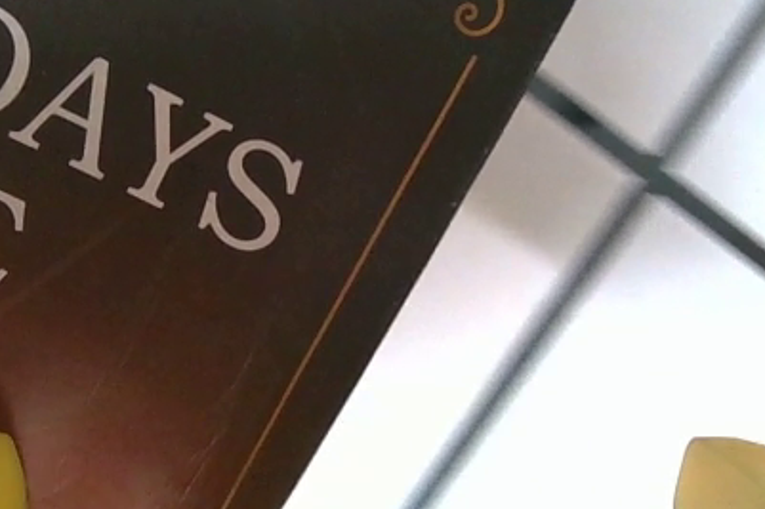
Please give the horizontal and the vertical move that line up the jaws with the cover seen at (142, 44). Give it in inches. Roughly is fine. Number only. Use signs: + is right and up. [-1, +2]
